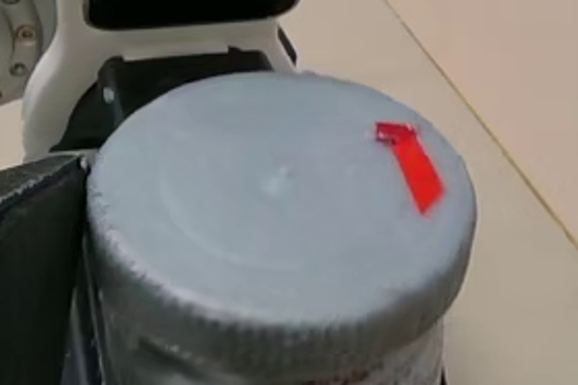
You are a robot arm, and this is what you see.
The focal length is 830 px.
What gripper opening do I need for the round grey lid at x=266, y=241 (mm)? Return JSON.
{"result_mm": 44}
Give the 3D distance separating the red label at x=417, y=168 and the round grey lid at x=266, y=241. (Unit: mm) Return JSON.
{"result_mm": 23}
